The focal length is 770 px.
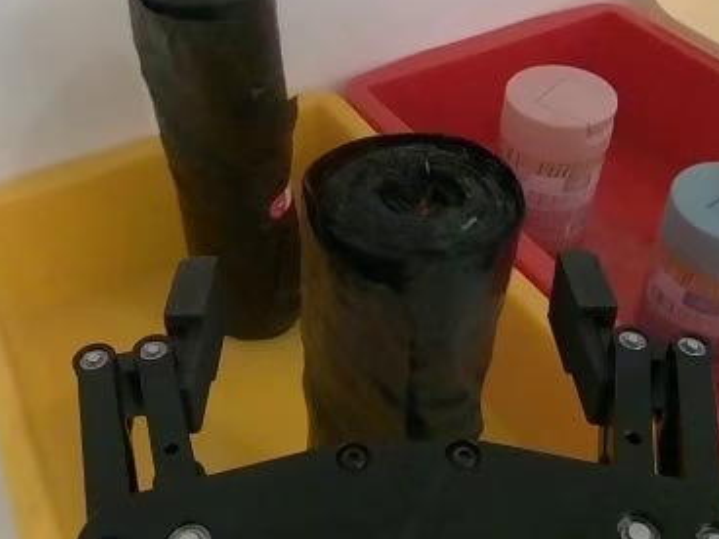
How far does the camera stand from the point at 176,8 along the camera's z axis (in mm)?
224

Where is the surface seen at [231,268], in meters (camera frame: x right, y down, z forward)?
(-0.049, -0.001, 0.299)

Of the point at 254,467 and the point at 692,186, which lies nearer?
the point at 254,467

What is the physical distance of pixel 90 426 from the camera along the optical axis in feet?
0.469

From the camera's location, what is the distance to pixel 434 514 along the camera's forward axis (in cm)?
11.8

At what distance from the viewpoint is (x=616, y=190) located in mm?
404

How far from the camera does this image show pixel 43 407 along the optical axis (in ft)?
1.007

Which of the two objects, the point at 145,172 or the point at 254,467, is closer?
the point at 254,467

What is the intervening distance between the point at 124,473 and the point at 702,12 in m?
0.451

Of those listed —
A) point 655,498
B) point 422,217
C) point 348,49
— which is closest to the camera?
point 655,498

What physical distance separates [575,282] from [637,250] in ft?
0.751

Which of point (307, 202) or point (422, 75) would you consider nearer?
point (307, 202)

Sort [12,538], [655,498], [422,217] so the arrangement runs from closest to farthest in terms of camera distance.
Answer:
[655,498], [422,217], [12,538]

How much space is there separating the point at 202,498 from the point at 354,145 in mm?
87

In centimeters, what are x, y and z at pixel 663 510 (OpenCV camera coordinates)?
(4.6, 3.6, 11.9)

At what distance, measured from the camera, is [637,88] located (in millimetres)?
415

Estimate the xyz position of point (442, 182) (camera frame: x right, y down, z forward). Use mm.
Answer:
(18, -19, 169)

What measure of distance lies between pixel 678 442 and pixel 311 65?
0.263 metres

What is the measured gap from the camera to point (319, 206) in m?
0.160

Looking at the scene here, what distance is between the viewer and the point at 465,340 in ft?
0.550

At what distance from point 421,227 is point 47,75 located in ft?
0.668

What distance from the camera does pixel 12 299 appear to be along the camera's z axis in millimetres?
332
